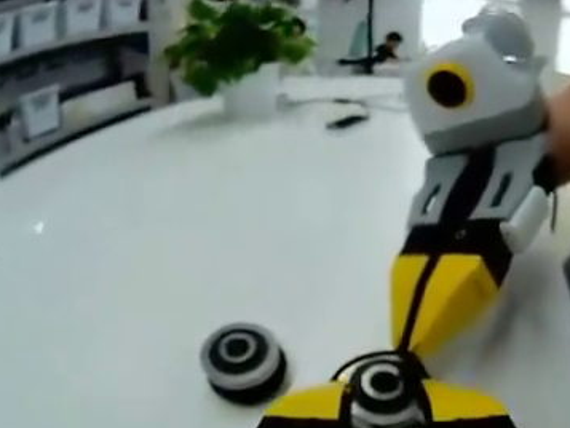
The segment joining the surface at (235, 198) and the surface at (390, 5) has a length of 519.8 centimetres.
In this image, the depth of the surface at (320, 299) is roughly 21.5 centimetres.
The picture puts the surface at (390, 5) at a depth of 424.9 centimetres.
